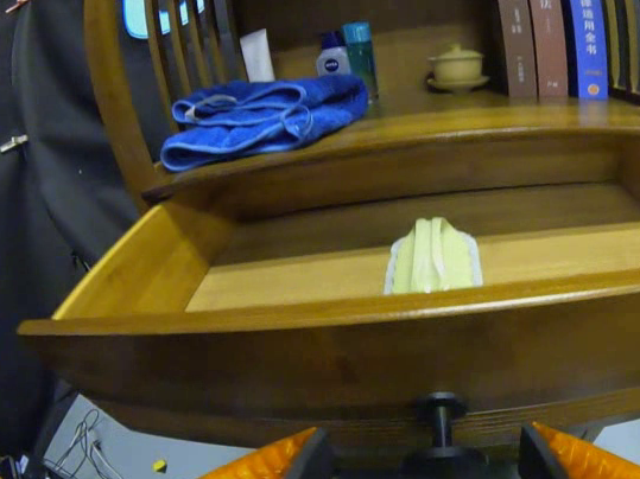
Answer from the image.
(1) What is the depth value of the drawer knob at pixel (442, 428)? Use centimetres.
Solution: 12.3
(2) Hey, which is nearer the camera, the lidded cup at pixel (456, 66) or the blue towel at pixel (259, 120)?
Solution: blue towel
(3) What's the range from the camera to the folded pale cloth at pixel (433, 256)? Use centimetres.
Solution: 26.6
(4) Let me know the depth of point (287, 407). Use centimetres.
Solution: 15.4
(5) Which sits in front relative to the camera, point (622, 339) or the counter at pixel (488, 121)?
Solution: point (622, 339)
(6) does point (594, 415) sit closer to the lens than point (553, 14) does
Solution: yes
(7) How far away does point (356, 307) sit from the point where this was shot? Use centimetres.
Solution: 12.2
